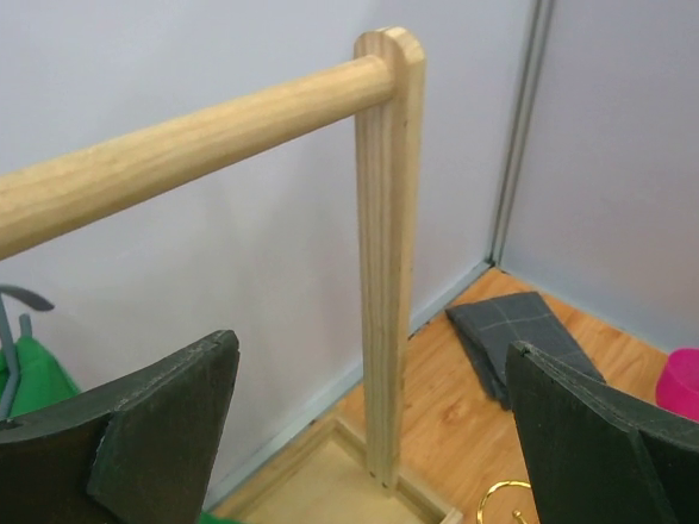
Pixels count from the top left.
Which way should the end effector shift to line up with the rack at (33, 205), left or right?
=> Left
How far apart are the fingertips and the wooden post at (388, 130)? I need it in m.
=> 0.195 metres
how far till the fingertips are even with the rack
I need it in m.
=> 0.048 metres
